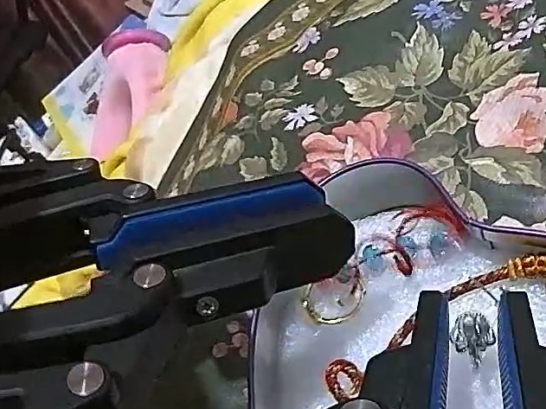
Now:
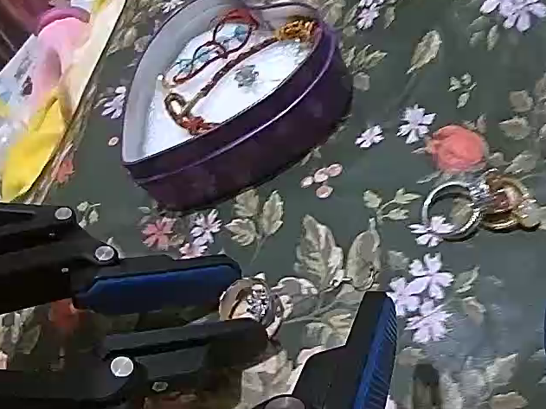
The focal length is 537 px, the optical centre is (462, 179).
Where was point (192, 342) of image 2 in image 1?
moved
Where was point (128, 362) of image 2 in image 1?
moved
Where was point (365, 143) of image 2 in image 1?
out of view
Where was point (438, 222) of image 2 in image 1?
out of view
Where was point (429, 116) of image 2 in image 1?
out of view
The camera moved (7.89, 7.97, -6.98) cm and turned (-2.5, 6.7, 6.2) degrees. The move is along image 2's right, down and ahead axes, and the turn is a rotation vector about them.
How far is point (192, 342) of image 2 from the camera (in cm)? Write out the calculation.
In image 1: it moved, so can't triangulate
Depth ≈ 13.7 cm
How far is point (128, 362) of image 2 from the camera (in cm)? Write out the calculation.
In image 1: it moved, so can't triangulate
Depth ≈ 12.0 cm
